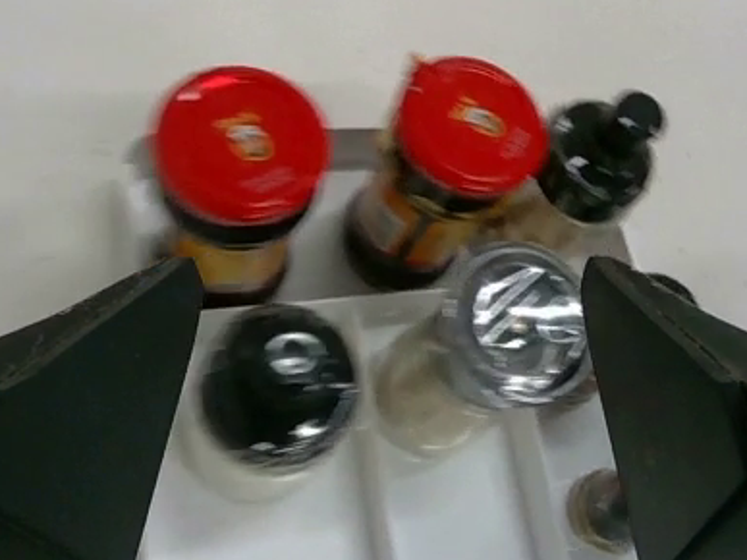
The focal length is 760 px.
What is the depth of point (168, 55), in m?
0.45
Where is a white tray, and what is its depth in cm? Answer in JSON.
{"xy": [394, 547], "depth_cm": 35.2}
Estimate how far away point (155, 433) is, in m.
0.12
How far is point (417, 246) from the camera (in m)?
0.36
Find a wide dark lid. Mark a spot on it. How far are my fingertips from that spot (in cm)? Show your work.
Where the fingertips would meet: pixel (388, 274), depth ≈ 14.9 cm
Wide dark lid: pixel (278, 391), depth ≈ 25.7 cm
Ahead = object depth - fingertip depth = 25.7 - 14.9 = 10.8 cm
Right of the fingertips ≈ -4.1 cm
Down from the fingertips ≈ 5.2 cm
Distance = √(ahead² + right² + down²) = √(10.8² + (-4.1)² + 5.2²) = 12.7 cm
